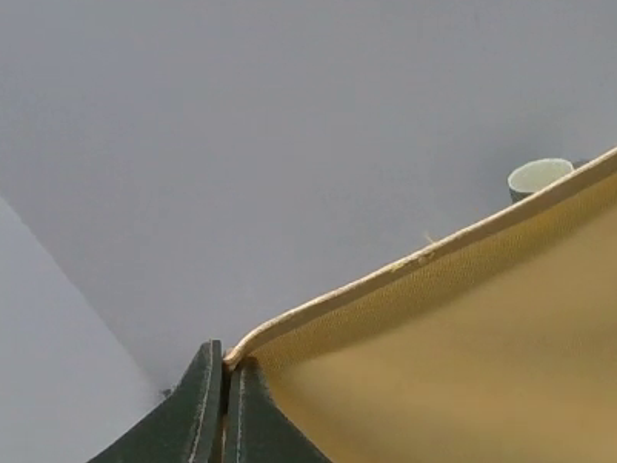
Depth order question: does the point at (557,5) come after the point at (33,408) going away from the camera?
yes

Please report the distance between the lens and the point at (357,225). Reply in plain English.
918 millimetres from the camera.

Estimate the camera's range to the point at (16,131). Reply in plain English.
Around 752 millimetres.

What's the z-distance of the point at (136,22) from the camera? Reply in plain English.
Somewhere near 731 millimetres.

If you measured straight from the point at (357,225) to the point at (203,126) with a ruler, what would you get? Reply in plain English.
Close to 273 millimetres.

